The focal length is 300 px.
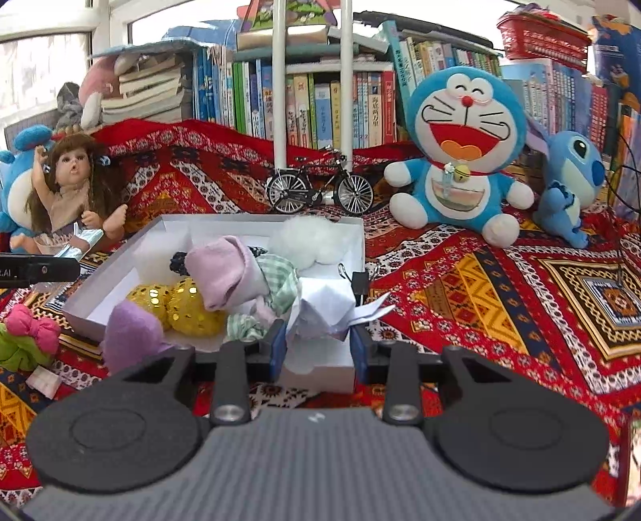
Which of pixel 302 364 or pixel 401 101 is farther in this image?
pixel 401 101

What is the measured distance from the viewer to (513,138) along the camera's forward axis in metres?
0.297

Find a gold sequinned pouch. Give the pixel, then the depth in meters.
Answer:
[180,304], 0.240 meters

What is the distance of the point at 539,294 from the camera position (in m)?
0.274

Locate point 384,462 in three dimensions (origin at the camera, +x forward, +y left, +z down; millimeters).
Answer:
(42, -12, 36)

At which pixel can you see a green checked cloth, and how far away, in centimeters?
(277, 281), 23.1 centimeters

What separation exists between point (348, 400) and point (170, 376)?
158 mm

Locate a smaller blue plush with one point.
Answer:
[572, 180]

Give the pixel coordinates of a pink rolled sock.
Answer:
[220,277]

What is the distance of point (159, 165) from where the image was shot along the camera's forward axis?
47.1 centimetres

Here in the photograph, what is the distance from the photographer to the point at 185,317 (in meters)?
0.234

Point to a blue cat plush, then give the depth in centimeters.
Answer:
[460, 152], 33.9 centimeters

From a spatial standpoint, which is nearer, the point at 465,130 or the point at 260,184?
the point at 465,130

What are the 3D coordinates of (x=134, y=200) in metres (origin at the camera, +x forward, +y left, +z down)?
(0.482, 0.345, -0.105)

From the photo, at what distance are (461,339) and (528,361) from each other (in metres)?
0.071

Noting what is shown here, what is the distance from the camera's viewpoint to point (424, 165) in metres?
0.403

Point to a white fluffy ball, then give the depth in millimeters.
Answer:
(312, 241), 326 millimeters

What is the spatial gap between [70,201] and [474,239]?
0.623 metres

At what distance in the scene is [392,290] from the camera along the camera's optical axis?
29.8 cm

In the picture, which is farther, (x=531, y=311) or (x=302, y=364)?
(x=531, y=311)

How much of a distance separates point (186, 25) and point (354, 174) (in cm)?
59.4

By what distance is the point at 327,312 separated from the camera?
14.2cm

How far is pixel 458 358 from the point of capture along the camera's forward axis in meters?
0.079
